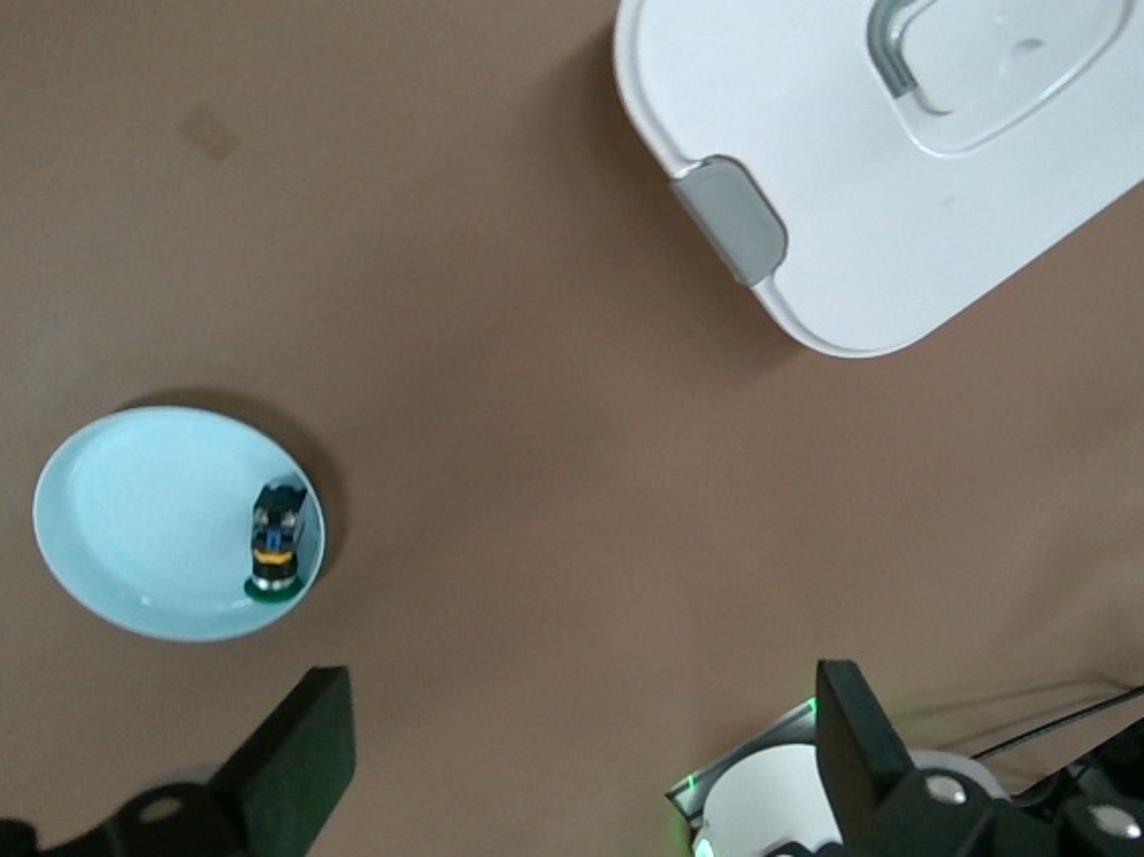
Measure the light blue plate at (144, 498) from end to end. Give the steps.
Physical size ≈ 18.7 cm
Endpoints: (35, 523), (324, 523)
Size in pixels = 324 - 35 = 289 px
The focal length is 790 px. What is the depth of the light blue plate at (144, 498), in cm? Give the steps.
Distance = focal length × physical size / size in pixels = 790 × 18.7 / 289 = 51.1 cm
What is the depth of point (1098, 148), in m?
0.396
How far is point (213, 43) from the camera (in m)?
0.453
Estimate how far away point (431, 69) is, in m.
0.476
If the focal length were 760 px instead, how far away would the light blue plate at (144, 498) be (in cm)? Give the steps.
Distance = focal length × physical size / size in pixels = 760 × 18.7 / 289 = 49.2 cm
